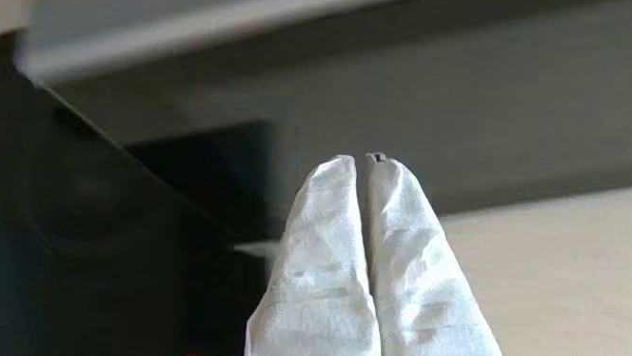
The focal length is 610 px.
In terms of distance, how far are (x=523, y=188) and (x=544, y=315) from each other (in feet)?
0.262

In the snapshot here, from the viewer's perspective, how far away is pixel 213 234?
464 mm

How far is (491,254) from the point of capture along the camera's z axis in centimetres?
40.2

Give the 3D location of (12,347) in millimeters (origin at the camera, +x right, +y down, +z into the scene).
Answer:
(-249, 139, 488)

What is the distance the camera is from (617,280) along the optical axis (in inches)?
14.80

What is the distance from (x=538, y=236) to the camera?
1.304ft

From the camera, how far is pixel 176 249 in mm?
468

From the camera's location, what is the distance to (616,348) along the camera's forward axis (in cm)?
36.4

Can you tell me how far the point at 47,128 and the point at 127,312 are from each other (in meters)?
0.194

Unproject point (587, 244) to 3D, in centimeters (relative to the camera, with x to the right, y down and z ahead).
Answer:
(17.0, 4.2, 38.7)

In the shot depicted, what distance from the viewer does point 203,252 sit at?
1.513ft

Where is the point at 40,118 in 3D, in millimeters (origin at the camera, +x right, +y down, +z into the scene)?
(-251, -54, 553)

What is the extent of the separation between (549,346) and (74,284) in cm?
35.7

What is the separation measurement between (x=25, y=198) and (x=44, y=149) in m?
0.046

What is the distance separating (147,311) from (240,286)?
79 mm

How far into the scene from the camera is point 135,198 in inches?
19.50

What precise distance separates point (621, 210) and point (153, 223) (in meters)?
0.333

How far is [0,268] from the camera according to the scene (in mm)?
516
